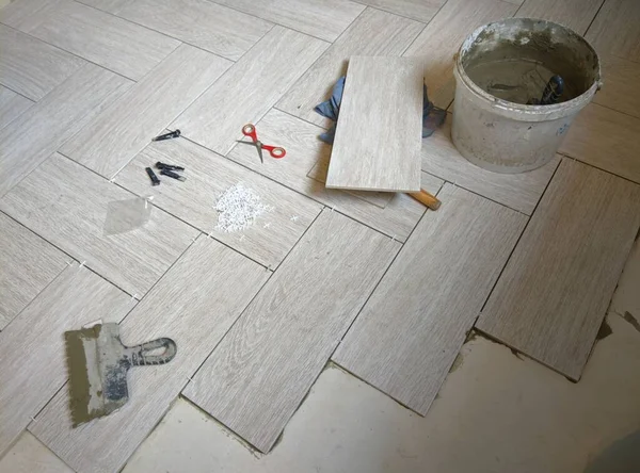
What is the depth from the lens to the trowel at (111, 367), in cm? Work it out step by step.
Edge pixels: (64, 354), (176, 354)
Physical span across the view ≈ 25.1 cm
Span in pixels = 176 − 64 = 112 px
Focal length ≈ 500 px
Distance = focal length × physical span / span in pixels = 500 × 25.1 / 112 = 112.1 cm
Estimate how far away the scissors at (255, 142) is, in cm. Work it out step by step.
Edge pixels: (242, 127), (281, 158)
Physical span across the view ≈ 14.6 cm
Span in pixels = √((281 − 242)² + (158 − 127)²) = 50 px
Distance = focal length × physical span / span in pixels = 500 × 14.6 / 50 = 146.0 cm
